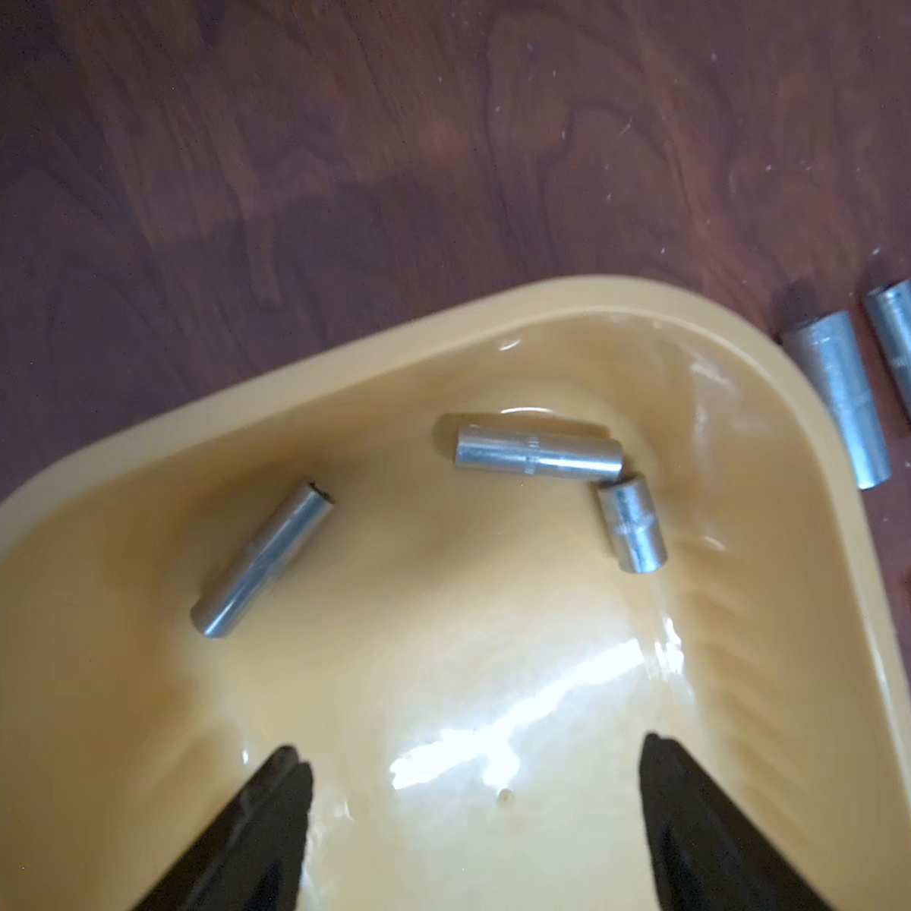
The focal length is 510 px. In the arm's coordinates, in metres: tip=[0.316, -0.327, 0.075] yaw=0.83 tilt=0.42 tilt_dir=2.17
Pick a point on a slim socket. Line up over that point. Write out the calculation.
Slim socket: pixel (570, 457)
Spot straight below the gripper: (462, 634)
Gap right in the image ≈ 0.031 m
Gap up in the image ≈ 0.050 m
Image right, in the arm's axes = (cos(yaw), sin(yaw)) = (cos(0.83), sin(0.83)) = (0.675, 0.738)
Image up, in the arm's axes = (-sin(yaw), cos(yaw)) = (-0.738, 0.675)
Move = gap right × image right + gap up × image up = 0.031 × (0.675, 0.738) + 0.050 × (-0.738, 0.675) = (-0.016, 0.057) m
Goal = tip + move = (0.316, -0.327) + (-0.016, 0.057) = (0.300, -0.270) m
Distance to move = √((-0.016)² + 0.057²) = 0.059 m
Lined up to begin with (within 0.02 m)? 0.059 ≥ 0.02, so no
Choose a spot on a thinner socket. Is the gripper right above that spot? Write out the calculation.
Thinner socket: pixel (297, 517)
Spot straight below the gripper: (462, 634)
Gap right in the image ≈ -0.044 m
Gap up in the image ≈ 0.035 m
Image right, in the arm's axes = (cos(yaw), sin(yaw)) = (cos(0.83), sin(0.83)) = (0.675, 0.738)
Image up, in the arm's axes = (-sin(yaw), cos(yaw)) = (-0.738, 0.675)
Move = gap right × image right + gap up × image up = -0.044 × (0.675, 0.738) + 0.035 × (-0.738, 0.675) = (-0.056, -0.009) m
Goal = tip + move = (0.316, -0.327) + (-0.056, -0.009) = (0.260, -0.336) m
Distance to move = √((-0.056)² + (-0.009)²) = 0.057 m
Lined up (within 0.02 m)? 0.057 ≥ 0.02, so no
